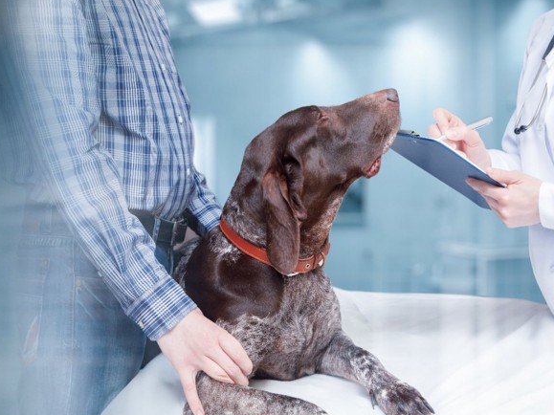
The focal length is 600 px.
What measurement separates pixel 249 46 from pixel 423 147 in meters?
0.96

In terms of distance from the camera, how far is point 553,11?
1510 mm

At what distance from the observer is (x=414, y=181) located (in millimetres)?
2089

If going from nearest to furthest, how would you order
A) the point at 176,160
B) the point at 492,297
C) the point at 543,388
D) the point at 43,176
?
the point at 43,176 < the point at 543,388 < the point at 176,160 < the point at 492,297

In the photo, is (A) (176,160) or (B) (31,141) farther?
(A) (176,160)

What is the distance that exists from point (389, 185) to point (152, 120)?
1060mm

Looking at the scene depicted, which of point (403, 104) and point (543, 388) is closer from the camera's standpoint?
point (543, 388)

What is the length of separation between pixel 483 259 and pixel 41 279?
4.98 feet

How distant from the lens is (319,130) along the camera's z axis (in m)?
1.25

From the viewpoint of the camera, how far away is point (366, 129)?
4.09ft

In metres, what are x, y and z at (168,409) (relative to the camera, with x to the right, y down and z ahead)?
(-0.20, 0.38, 1.12)

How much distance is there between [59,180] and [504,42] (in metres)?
1.62

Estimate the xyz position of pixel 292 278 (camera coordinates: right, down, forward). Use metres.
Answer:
(0.03, 0.15, 1.29)

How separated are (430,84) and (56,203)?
152 cm

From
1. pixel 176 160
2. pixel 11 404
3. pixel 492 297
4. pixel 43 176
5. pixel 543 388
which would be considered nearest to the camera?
pixel 11 404

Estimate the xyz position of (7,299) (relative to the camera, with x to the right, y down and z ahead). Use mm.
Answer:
(-306, 105, 680)

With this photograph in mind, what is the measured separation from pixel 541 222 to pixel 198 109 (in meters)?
1.13

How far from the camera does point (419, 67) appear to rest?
2.10 metres

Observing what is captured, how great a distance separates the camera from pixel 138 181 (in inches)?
48.6

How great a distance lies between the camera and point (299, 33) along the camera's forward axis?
2032mm

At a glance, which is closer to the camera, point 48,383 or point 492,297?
point 48,383

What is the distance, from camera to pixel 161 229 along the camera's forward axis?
54.2 inches

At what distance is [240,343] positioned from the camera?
1.19 m
